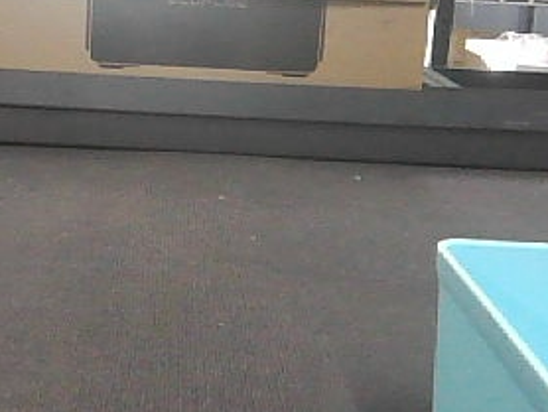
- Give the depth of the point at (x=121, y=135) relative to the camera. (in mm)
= 966
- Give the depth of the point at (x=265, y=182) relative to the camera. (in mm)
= 899
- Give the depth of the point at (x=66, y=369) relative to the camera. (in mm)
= 497
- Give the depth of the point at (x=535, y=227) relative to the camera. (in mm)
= 838
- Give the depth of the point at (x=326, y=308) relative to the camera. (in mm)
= 619
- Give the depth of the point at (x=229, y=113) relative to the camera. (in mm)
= 971
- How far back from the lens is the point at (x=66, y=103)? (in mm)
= 946
